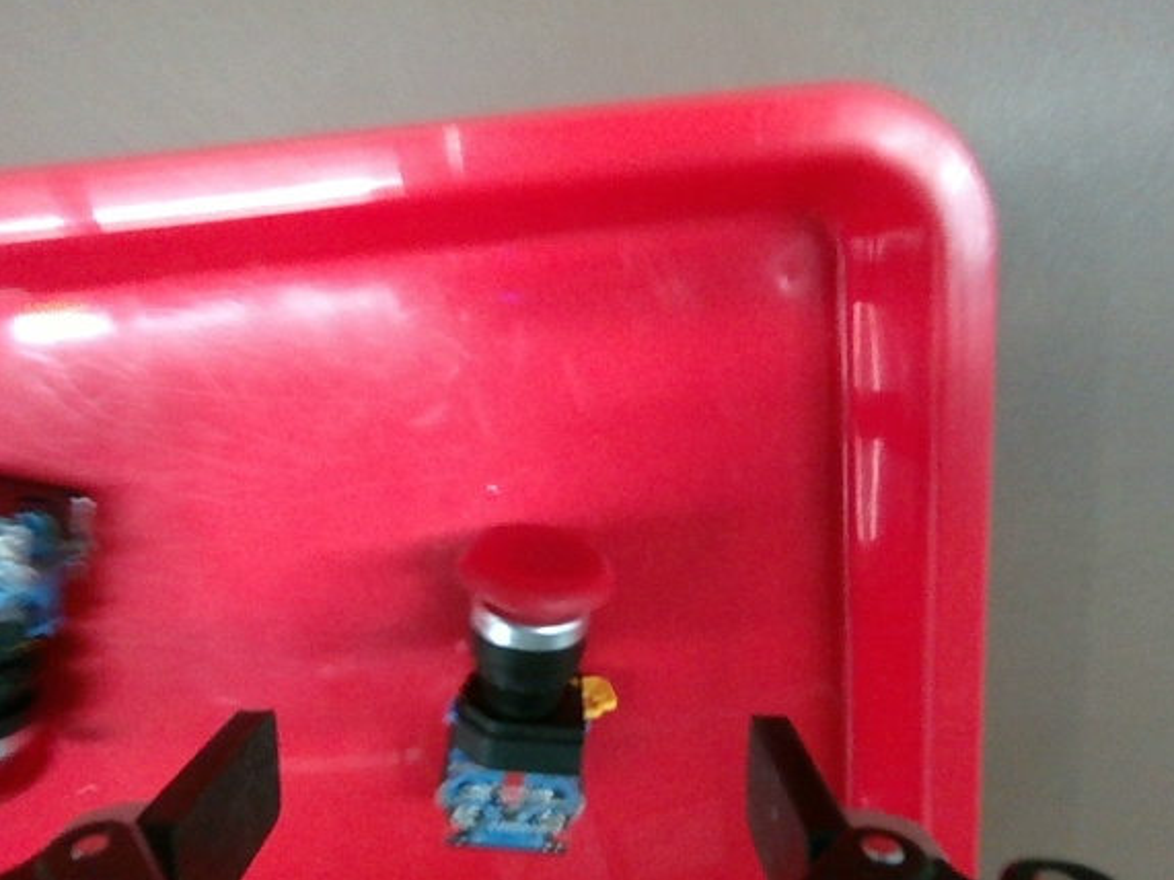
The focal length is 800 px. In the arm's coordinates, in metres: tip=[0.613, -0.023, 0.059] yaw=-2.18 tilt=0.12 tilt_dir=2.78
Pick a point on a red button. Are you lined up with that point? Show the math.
Red button: at (523, 681)
Spot straight below the gripper: (517, 694)
Error right in the image ≈ 0.001 m
Error up in the image ≈ 0.003 m
Image right, in the arm's axes = (cos(yaw), sin(yaw)) = (cos(-2.18), sin(-2.18)) = (-0.572, -0.820)
Image up, in the arm's axes = (-sin(yaw), cos(yaw)) = (0.820, -0.572)
Move = error right · image right + error up · image up = 0.001 · (-0.572, -0.820) + 0.003 · (0.820, -0.572) = (0.002, -0.003) m
Target = tip + move = (0.613, -0.023) + (0.002, -0.003) = (0.615, -0.026) m
Length of the move = √(0.002² + (-0.003)²) = 0.004 m
Lined up (within 0.02 m)? 0.004 < 0.02, so yes
